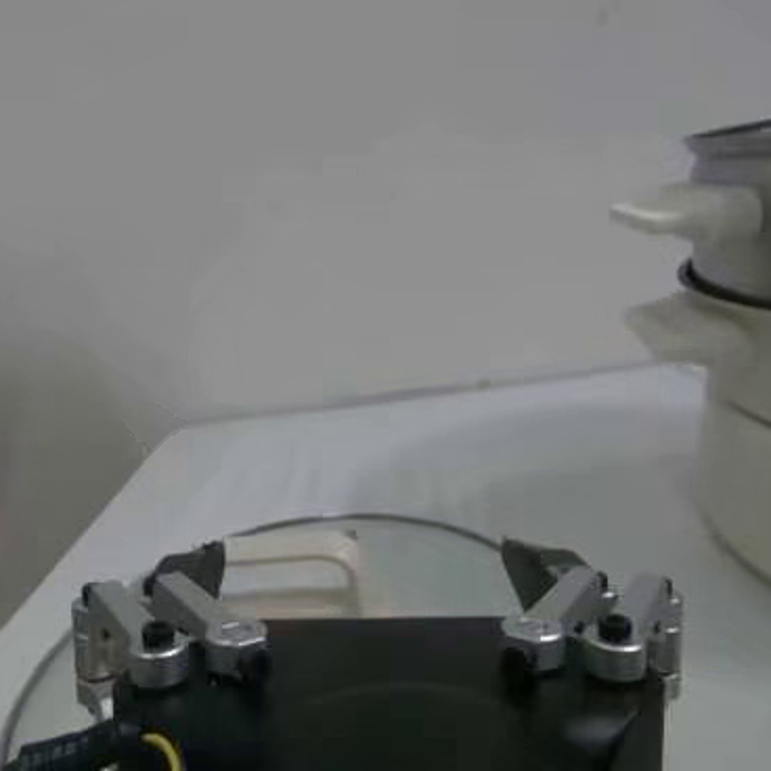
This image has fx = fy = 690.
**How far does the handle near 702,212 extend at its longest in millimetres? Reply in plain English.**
Along its longest axis, the handle near 702,212 measures 69 mm.

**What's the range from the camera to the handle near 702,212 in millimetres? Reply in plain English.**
The camera sees the handle near 702,212 at a depth of 293 mm.

